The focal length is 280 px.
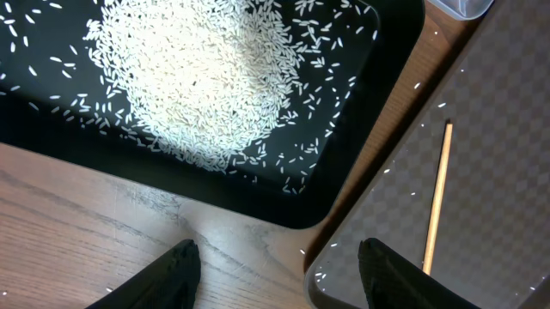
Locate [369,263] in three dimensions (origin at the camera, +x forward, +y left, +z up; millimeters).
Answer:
(87, -29, -34)

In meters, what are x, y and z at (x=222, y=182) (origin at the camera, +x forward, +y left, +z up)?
(0.236, 0.047, -0.023)

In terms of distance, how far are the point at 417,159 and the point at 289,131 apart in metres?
0.125

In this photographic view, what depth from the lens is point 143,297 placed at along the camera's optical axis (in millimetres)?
61

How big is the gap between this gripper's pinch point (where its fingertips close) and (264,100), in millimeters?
148

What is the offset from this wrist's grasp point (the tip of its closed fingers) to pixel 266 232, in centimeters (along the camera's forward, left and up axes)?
(17.0, 0.9, -3.9)

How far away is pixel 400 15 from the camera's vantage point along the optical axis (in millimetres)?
198

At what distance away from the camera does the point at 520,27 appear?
0.233 meters

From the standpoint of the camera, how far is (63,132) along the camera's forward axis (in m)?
0.204

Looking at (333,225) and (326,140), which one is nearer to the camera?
(326,140)

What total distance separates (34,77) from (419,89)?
0.977ft

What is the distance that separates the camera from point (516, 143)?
0.885 feet

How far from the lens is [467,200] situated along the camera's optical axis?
0.283m

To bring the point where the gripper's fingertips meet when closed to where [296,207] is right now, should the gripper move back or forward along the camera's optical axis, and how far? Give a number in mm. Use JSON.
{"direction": "forward", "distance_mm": 148}

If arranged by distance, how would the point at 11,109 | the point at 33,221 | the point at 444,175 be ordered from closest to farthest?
the point at 11,109, the point at 33,221, the point at 444,175

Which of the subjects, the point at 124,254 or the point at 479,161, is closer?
the point at 124,254

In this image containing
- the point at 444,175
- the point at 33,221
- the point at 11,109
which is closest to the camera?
the point at 11,109

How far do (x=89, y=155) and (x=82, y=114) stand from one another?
3.3 cm

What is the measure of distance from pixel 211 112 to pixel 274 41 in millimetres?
72

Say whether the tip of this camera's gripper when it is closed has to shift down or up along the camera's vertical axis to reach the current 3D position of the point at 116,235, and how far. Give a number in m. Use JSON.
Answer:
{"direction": "down", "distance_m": 0.037}

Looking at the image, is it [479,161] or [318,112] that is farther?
[479,161]

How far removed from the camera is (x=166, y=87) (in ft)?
0.680

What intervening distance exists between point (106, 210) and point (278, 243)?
0.506 feet

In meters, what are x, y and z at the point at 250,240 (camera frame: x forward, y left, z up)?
(0.265, 0.026, -0.081)

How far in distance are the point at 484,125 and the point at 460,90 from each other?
4.6 centimetres

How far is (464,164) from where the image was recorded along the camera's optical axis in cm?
26.9

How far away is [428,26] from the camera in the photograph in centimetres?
22.4
